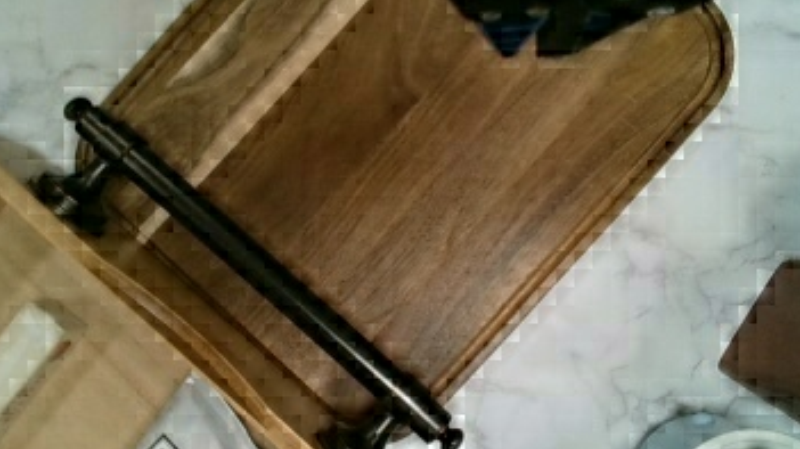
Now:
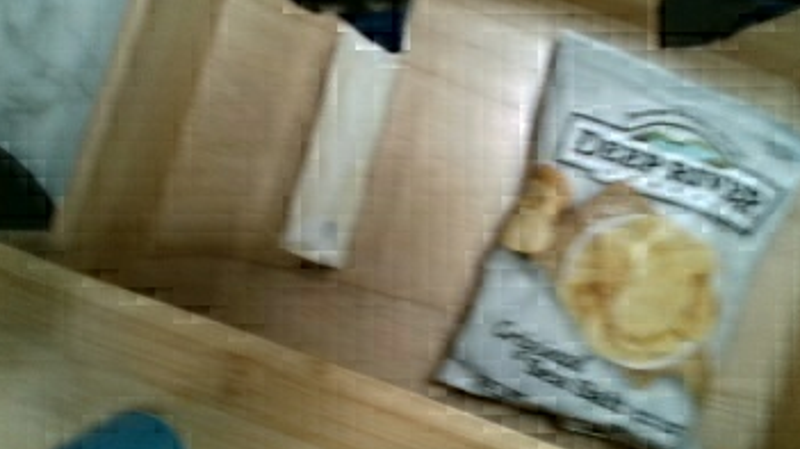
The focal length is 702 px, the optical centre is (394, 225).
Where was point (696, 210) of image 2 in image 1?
out of view
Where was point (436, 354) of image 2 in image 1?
out of view
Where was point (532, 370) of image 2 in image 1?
out of view
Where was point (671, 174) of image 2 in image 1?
out of view
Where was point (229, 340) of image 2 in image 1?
out of view
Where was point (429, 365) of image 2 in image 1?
out of view
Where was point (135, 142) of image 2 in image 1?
out of view
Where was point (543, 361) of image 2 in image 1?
out of view
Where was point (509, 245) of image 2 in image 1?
out of view
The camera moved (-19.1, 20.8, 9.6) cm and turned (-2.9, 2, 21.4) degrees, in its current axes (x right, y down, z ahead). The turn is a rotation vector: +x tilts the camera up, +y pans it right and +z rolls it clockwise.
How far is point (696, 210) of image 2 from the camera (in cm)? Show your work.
In image 1: out of view, so can't triangulate
Depth by eye ≈ 32.5 cm
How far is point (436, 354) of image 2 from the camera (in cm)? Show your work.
In image 1: out of view, so can't triangulate
Depth by eye ≈ 36.4 cm
